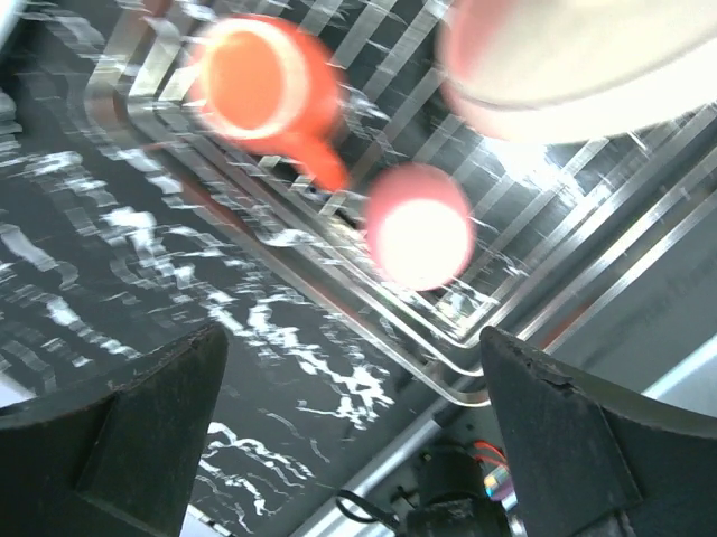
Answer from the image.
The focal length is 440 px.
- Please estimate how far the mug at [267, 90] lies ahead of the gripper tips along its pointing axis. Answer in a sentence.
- To be level with the mug at [267, 90], the gripper must still advance 0.132m.
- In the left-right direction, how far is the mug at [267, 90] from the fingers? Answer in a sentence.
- The horizontal offset in the image from the tool tip to the mug at [267, 90] is 0.046m to the left.
